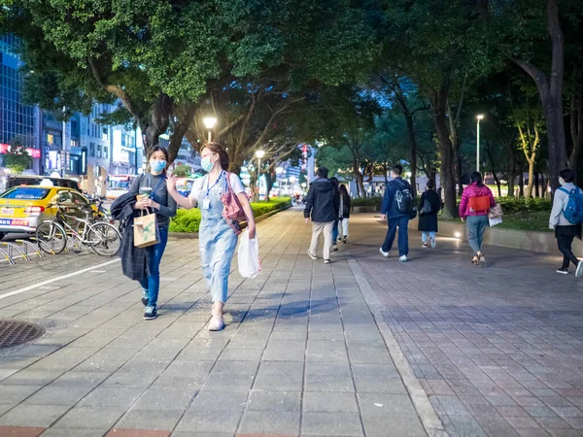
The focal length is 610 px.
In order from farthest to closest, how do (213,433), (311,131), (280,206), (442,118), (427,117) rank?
(280,206) > (427,117) > (311,131) > (442,118) > (213,433)

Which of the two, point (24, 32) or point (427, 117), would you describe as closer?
point (24, 32)

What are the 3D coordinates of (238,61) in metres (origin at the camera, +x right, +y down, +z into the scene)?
(-1.30, -3.86, 15.11)

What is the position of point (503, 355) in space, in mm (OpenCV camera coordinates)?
(1735, 1124, 5016)

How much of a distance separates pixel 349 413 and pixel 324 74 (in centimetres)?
1419

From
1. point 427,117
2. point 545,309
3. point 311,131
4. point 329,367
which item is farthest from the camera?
point 427,117

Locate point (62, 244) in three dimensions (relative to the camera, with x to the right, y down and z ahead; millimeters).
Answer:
(-4857, 547, 13023)

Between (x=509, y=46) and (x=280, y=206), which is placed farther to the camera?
(x=280, y=206)

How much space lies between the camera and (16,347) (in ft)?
16.8

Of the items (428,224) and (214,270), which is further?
(428,224)

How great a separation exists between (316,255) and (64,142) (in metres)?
62.1

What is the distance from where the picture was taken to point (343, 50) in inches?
631

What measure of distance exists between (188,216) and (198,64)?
17.4ft

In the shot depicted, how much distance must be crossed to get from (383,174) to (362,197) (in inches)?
518

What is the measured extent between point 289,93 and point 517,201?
12081 mm

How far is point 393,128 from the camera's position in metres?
46.8

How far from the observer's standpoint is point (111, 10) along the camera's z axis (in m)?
15.2

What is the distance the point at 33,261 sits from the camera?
11.5 metres

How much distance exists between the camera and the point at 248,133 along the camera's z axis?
3166cm

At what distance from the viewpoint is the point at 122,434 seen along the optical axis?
10.8 feet

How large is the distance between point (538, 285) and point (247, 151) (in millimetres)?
25988

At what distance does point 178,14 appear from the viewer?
1548 cm

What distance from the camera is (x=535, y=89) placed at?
25375 millimetres
